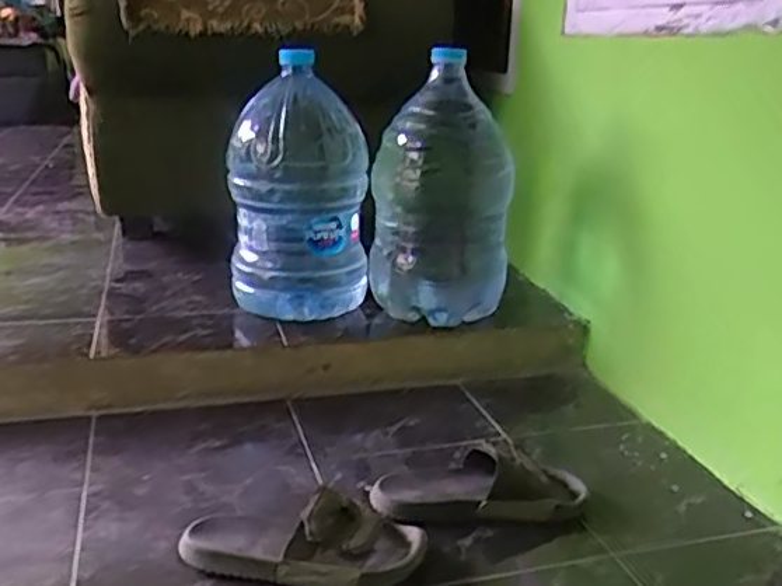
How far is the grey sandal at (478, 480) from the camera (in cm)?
99.4
